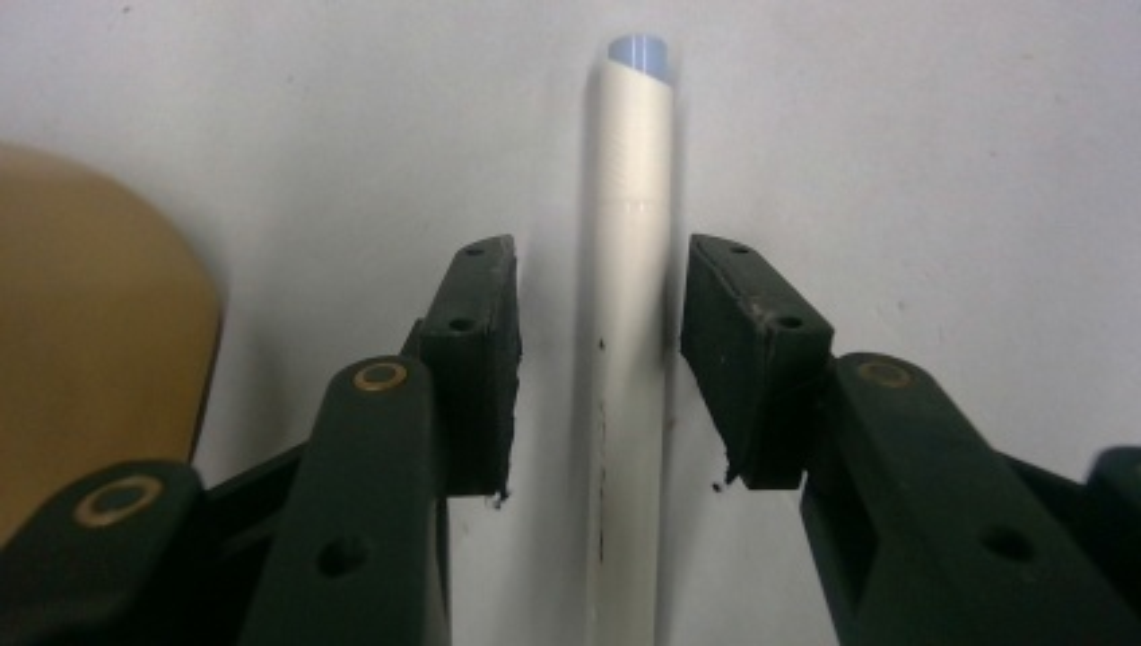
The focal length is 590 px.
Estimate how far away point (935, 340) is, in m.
0.111
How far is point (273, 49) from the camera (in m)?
0.108
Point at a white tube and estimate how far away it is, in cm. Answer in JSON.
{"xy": [636, 119], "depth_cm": 9.9}
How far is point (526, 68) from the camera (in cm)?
10.8
